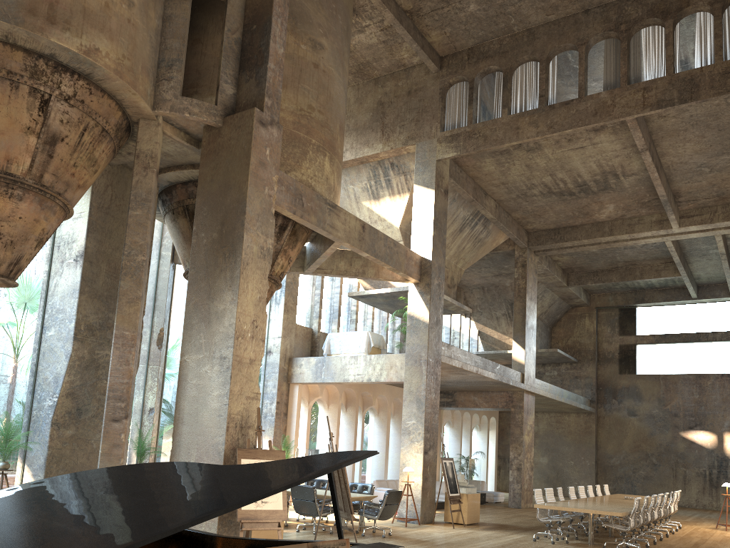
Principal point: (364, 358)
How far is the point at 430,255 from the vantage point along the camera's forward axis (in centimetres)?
1516

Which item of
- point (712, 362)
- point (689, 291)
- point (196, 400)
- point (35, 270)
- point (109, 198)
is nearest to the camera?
point (196, 400)

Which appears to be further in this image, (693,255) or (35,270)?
(35,270)

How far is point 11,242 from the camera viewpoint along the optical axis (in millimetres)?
8595

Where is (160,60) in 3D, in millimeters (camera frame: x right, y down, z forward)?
(-3038, -4436, 9318)

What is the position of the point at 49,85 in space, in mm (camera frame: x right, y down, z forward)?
(-4103, -3546, 8150)

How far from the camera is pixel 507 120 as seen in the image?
14.6m

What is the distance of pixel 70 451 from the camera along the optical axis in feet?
35.1

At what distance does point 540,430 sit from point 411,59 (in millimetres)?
18852

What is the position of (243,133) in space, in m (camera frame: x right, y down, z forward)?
(-1.79, -3.31, 9.24)

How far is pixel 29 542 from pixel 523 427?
20.2 meters

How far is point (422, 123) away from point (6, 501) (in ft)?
50.7

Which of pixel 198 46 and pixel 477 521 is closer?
pixel 198 46

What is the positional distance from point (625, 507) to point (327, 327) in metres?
45.5

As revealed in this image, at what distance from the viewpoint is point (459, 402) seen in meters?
22.1

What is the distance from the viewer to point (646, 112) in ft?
42.2

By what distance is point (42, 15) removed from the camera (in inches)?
300

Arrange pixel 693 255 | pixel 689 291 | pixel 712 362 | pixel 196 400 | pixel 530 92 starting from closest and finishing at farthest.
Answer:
pixel 196 400
pixel 530 92
pixel 693 255
pixel 689 291
pixel 712 362

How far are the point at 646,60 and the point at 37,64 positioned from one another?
465 inches

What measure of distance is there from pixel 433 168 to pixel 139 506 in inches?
581

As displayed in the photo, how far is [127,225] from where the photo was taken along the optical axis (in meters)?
9.19

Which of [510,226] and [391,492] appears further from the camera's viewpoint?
[510,226]

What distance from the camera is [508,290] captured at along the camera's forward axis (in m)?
26.6
